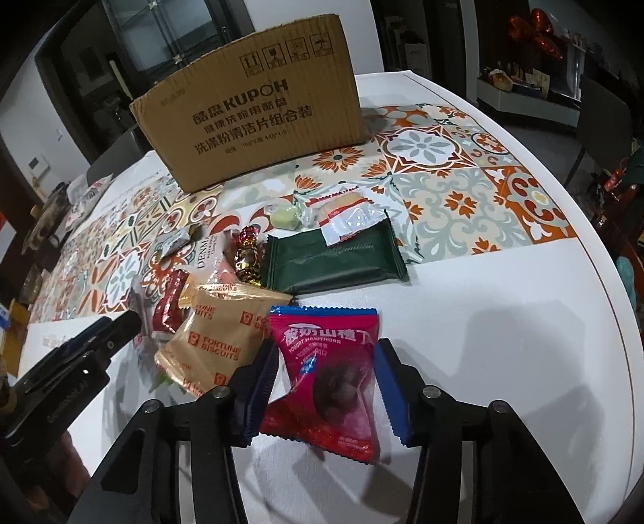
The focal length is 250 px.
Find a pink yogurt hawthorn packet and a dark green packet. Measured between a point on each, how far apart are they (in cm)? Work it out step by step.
Pink yogurt hawthorn packet: at (325, 344), depth ≈ 10.7 cm
Dark green packet: at (298, 264), depth ≈ 15.9 cm
Gap across the image ≈ 4.2 cm
Depth gap = 15.9 - 10.7 = 5.2 cm
Distance = √(gap across the image² + depth gap²) = √(4.2² + 5.2²) = 6.7 cm
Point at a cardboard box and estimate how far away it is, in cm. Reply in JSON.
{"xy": [276, 95], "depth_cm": 18.4}
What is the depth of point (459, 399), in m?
0.103
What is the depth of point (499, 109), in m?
1.306
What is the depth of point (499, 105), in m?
1.264
